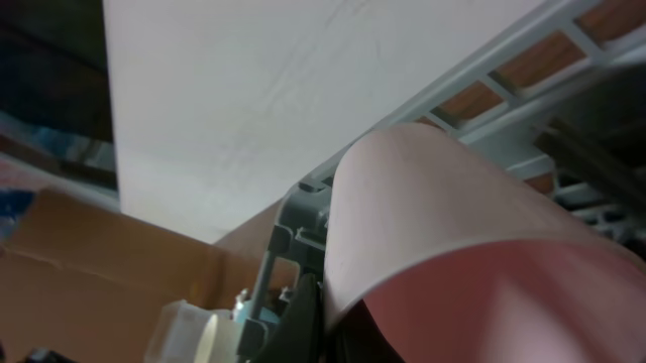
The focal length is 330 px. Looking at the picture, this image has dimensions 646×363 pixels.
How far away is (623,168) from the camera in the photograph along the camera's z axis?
0.138 m

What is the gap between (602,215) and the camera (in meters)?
0.161

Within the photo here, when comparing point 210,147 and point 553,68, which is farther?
point 210,147

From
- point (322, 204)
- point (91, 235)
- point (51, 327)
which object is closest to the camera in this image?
point (322, 204)

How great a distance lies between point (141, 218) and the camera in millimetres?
1234

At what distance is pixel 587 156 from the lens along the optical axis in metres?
0.130

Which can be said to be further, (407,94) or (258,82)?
(258,82)

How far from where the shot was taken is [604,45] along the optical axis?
14.4cm

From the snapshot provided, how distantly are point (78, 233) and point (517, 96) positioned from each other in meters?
1.363

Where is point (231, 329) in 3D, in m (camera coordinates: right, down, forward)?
(-0.114, 0.193, 0.421)

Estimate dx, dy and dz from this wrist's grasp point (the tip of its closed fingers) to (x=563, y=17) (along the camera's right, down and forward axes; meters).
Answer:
(0.104, -0.104, 0.043)

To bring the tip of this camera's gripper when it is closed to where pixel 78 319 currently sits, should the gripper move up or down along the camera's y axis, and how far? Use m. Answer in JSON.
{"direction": "down", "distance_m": 0.412}

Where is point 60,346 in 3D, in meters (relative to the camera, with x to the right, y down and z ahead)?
(-0.799, 0.512, 0.997)

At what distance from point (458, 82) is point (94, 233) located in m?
1.333

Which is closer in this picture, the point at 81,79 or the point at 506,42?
the point at 506,42

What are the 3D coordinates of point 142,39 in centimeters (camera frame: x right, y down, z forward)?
(-21.8, -17.3, 40.0)

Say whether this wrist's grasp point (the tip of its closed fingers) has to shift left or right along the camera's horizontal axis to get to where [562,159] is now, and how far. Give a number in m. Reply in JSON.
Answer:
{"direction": "right", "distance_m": 0.099}

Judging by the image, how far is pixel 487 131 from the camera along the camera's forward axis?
0.198 metres

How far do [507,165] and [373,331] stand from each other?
0.642 feet

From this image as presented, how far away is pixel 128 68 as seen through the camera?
17.91 inches

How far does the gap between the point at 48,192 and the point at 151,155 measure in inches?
28.82

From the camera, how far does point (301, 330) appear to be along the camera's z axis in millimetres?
65

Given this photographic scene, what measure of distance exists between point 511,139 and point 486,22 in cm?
14.2

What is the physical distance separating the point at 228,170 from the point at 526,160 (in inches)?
22.17

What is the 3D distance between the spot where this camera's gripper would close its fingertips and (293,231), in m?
0.256

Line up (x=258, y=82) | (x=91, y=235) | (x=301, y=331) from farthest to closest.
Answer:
(x=91, y=235) > (x=258, y=82) > (x=301, y=331)

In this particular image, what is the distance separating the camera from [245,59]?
38.8 cm
